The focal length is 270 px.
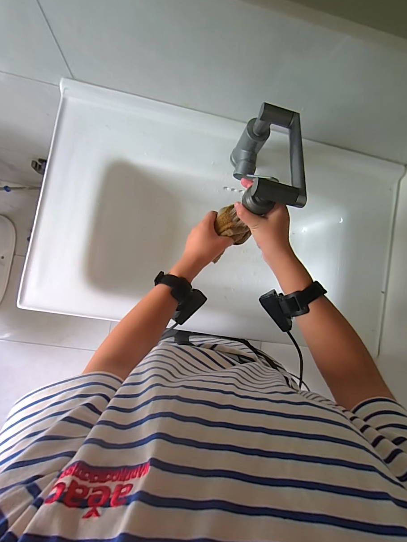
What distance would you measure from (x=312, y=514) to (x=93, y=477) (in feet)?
0.463

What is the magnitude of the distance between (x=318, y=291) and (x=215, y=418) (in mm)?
259

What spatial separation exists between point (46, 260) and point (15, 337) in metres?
1.004

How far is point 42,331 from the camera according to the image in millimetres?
1290

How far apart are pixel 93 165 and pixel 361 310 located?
69.3cm

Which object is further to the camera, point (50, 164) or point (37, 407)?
point (50, 164)

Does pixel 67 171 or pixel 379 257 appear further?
pixel 379 257

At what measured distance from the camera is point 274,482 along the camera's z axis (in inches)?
6.84

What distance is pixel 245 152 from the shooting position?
0.547m

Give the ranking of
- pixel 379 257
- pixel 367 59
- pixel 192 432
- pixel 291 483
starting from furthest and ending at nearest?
1. pixel 379 257
2. pixel 367 59
3. pixel 192 432
4. pixel 291 483

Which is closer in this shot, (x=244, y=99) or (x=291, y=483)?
(x=291, y=483)

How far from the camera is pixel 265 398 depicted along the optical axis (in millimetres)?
249

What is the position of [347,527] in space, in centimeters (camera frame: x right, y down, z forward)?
(8.6, 15.5, 15.3)

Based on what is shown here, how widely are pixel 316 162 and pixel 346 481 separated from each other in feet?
2.233

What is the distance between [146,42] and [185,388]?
0.524 metres

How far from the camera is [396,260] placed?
62.3 cm

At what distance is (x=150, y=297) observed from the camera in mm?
411

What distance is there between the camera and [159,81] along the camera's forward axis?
0.515 m

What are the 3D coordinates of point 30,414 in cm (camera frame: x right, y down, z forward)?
(-17.6, 14.7, 27.1)

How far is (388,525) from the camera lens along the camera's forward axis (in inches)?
6.13

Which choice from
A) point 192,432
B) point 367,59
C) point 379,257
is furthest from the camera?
point 379,257

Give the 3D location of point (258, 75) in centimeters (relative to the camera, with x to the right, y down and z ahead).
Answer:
(10.6, -37.6, 51.7)

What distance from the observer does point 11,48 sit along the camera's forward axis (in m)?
0.910
